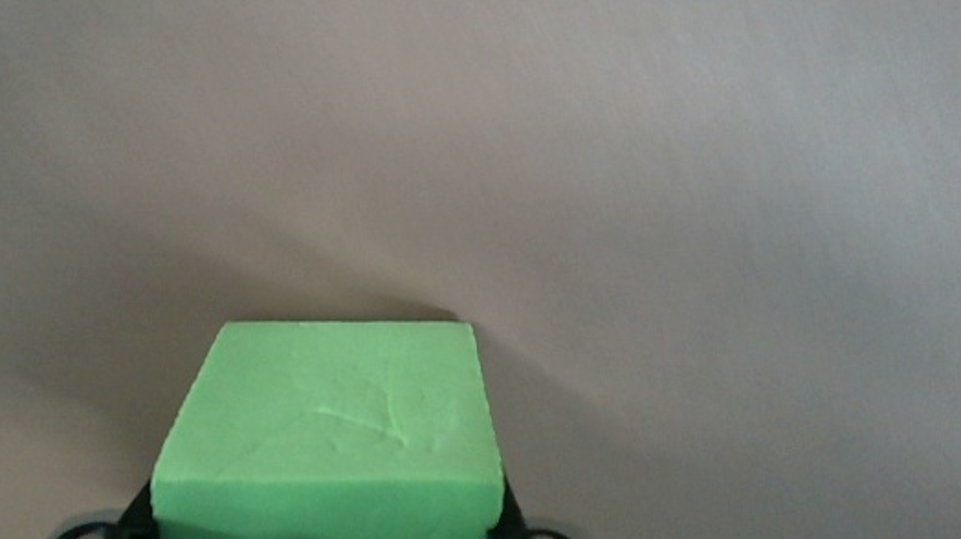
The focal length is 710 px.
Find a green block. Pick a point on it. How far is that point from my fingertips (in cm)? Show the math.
Where the fingertips would meet: pixel (335, 498), depth ~ 16.4 cm
Green block: pixel (327, 488), depth ~ 11.7 cm
Forward = object depth - fingertip depth = 11.7 - 16.4 = -4.7 cm
Right of the fingertips ~ 0.2 cm
Down from the fingertips ~ -1.9 cm
Total distance = sqrt(forward**2 + right**2 + down**2) = sqrt((-4.7)**2 + 0.2**2 + (-1.9)**2) = 5.1 cm
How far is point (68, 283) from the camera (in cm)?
17.0
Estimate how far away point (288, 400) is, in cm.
13.9
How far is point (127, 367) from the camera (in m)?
0.177
